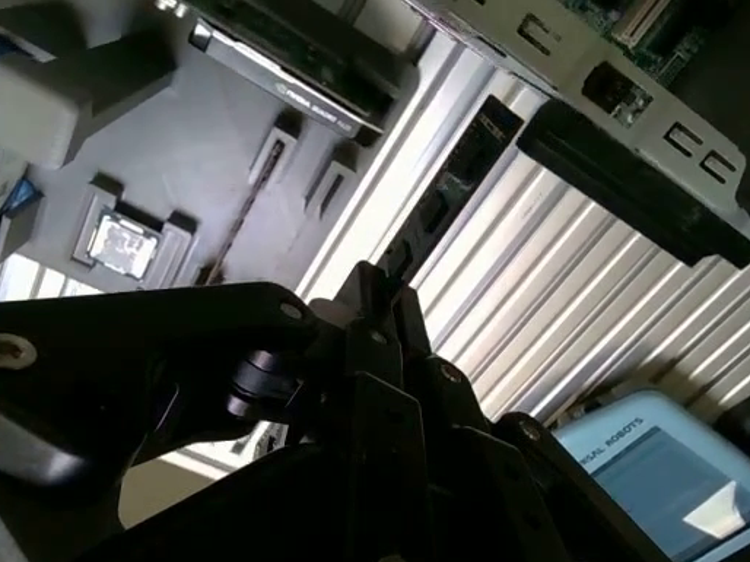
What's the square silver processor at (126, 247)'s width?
Around 3.6 cm.
